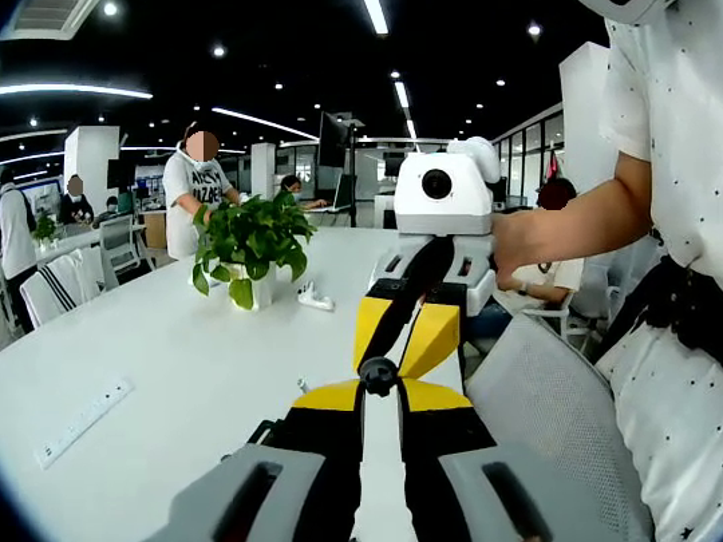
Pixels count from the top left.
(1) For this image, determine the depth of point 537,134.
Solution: 341.8 cm.
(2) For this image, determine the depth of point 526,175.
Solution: 395.9 cm.
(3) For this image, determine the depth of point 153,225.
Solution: 369.3 cm.
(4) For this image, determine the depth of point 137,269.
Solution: 245.0 cm.
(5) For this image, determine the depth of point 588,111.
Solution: 154.5 cm.
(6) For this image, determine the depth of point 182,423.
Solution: 32.6 cm.
